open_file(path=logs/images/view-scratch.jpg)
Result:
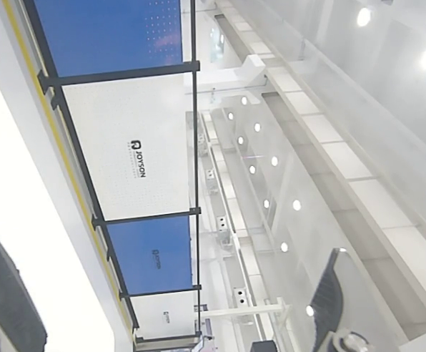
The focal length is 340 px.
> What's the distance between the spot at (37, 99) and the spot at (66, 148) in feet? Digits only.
1.2
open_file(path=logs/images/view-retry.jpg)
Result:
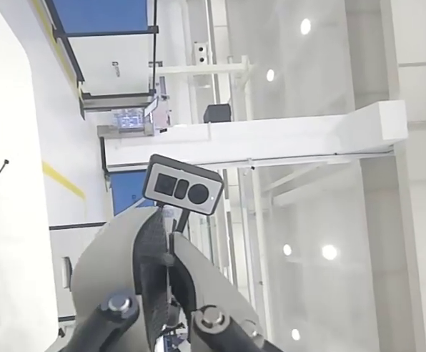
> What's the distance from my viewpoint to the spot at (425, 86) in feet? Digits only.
8.9
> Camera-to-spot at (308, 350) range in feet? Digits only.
13.1
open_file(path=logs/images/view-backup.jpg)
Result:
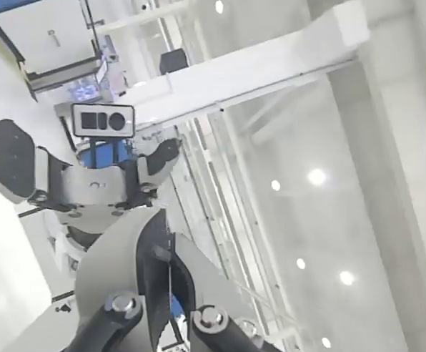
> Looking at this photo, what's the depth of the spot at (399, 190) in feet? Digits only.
9.6
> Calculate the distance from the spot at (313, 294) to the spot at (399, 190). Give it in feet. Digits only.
6.7
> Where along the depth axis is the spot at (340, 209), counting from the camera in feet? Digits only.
11.7
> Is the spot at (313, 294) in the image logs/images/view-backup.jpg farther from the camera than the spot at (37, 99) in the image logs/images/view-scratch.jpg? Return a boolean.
True
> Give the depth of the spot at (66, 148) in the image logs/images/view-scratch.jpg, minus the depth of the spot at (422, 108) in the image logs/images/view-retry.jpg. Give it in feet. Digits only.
-1.3
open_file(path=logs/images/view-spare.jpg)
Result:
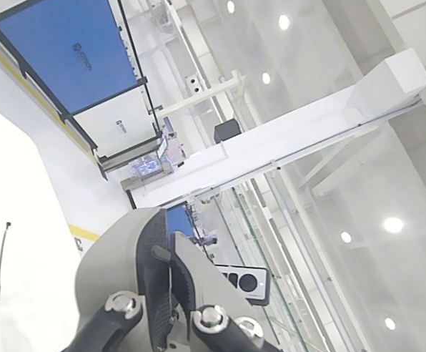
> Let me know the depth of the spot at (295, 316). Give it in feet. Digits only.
16.7
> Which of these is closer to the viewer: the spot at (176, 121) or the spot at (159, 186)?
spot at (159, 186)
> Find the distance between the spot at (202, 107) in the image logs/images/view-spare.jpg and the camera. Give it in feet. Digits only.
17.2
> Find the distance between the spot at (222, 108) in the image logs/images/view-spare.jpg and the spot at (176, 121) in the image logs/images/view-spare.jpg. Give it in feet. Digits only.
2.4
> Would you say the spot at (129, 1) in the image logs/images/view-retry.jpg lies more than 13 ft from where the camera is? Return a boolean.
False
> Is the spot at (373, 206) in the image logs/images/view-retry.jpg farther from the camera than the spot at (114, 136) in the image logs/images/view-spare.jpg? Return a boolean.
False
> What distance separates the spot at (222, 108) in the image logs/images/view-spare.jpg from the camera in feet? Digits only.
17.3
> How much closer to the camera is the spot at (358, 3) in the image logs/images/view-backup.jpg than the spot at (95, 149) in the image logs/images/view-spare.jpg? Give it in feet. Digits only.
4.0
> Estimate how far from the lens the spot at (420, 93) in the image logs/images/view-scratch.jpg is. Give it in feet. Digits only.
12.5
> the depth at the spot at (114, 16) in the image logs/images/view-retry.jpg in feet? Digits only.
9.2
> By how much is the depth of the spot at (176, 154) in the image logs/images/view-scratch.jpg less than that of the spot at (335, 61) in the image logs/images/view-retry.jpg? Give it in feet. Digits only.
3.8
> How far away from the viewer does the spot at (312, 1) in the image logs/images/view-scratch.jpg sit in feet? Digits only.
17.8
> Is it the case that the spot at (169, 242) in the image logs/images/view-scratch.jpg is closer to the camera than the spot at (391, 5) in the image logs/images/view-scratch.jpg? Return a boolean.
True
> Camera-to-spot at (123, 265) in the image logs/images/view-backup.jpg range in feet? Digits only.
0.3
